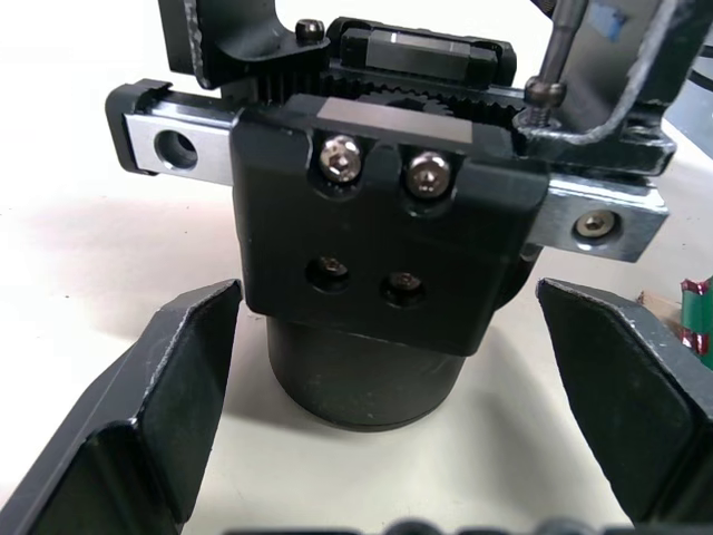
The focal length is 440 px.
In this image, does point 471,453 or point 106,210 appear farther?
point 106,210

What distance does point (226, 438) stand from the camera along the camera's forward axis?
91 mm

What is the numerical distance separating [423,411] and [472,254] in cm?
5.2

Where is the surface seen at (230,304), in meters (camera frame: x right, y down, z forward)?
(-0.027, 0.009, 0.096)

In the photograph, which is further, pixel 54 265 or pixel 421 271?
pixel 54 265

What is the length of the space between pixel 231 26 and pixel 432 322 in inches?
2.06

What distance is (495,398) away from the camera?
104 millimetres

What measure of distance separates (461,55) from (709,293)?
3.76 inches

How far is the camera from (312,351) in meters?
0.08

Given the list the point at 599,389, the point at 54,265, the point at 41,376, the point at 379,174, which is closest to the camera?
the point at 379,174

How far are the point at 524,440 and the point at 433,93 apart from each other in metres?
0.08

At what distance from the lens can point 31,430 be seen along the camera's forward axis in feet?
0.28

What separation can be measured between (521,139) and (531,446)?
0.227 feet

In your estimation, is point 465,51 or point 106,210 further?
point 106,210

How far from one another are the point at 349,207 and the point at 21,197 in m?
0.14

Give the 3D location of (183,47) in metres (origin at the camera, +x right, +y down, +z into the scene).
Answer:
(-0.025, -0.031, 0.064)

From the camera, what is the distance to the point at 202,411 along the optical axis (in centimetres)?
7.9

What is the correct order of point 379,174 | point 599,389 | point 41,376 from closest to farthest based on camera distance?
point 379,174 < point 599,389 < point 41,376

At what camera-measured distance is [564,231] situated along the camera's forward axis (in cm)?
6.1

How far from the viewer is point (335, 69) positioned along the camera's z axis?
8.1 centimetres

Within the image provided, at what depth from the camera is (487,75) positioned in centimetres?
7.9

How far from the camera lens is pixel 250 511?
3.19 inches

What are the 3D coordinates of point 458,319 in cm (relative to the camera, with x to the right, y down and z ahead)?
(1.5, 0.8, 6.1)
